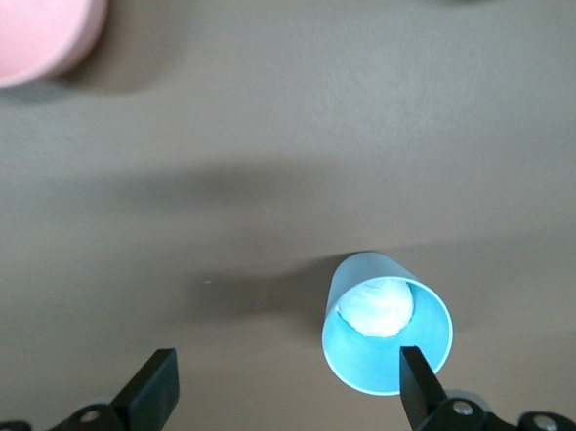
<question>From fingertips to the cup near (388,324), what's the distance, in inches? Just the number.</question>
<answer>5.0</answer>
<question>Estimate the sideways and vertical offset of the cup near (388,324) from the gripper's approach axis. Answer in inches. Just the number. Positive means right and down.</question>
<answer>[2.5, 1.2]</answer>
